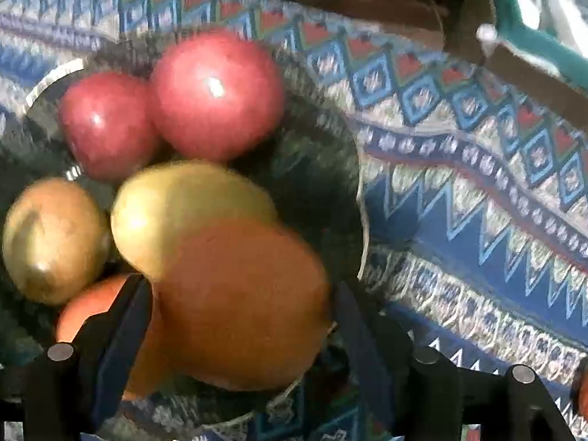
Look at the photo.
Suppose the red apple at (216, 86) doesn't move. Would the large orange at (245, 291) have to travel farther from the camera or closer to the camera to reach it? Farther.
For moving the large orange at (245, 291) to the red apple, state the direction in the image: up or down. Up.
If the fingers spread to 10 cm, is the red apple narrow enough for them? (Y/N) Y.
